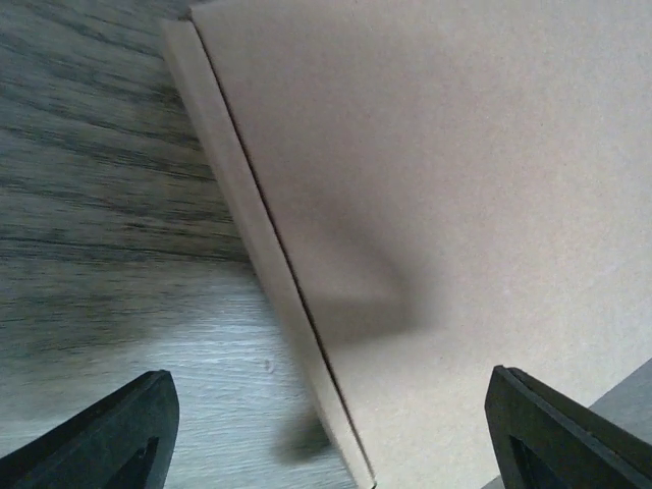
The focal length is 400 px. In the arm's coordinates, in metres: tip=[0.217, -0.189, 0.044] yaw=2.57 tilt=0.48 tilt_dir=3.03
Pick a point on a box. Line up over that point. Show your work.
Box: pixel (431, 165)
Going straight down, the gripper lands at: (308, 363)
Error right in the picture ~ 0.043 m
Error up in the picture ~ 0.051 m
Picture right, in the arm's axes = (cos(yaw), sin(yaw)) = (cos(2.57), sin(2.57)) = (-0.841, 0.541)
Picture up, in the arm's axes = (-sin(yaw), cos(yaw)) = (-0.541, -0.841)
Move = error right * picture right + error up * picture up = 0.043 * (-0.841, 0.541) + 0.051 * (-0.541, -0.841) = (-0.064, -0.020) m
Goal = tip + move = (0.217, -0.189) + (-0.064, -0.020) = (0.153, -0.209) m
Distance to move = sqrt((-0.064)**2 + (-0.020)**2) = 0.067 m
Lined up before the move (within 0.02 m)? 0.067 >= 0.02, so no
